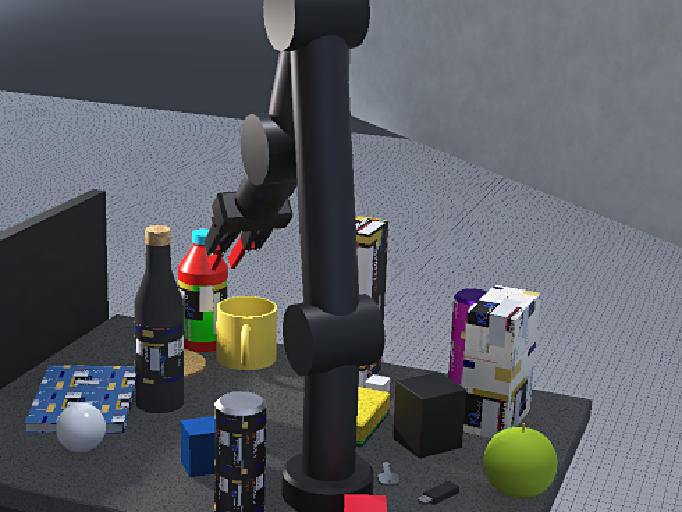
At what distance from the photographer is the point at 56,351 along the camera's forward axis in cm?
177.7

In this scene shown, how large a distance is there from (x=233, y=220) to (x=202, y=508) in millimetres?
326

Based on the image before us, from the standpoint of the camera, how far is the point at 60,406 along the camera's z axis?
1.551m

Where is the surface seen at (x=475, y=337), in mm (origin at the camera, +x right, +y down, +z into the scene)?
(160, 97, 1509)

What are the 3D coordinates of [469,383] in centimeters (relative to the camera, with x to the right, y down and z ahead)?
(15.6, 15.4, 152.9)

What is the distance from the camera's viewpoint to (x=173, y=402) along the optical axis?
5.168ft

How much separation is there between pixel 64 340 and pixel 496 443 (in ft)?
2.289

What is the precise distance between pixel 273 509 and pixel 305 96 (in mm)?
444

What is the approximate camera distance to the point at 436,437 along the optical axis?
148.7 cm

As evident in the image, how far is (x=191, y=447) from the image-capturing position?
4.623ft

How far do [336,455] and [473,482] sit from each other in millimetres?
186

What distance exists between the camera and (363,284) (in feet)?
5.323

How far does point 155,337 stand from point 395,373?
35.3 centimetres

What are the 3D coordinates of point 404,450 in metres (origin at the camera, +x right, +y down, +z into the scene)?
(0.075, 0.231, 1.503)

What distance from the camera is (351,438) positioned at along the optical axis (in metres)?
1.349

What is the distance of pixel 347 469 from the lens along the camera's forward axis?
4.454 feet

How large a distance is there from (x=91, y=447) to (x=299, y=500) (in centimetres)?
26.8

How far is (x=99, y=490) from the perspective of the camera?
138.6cm
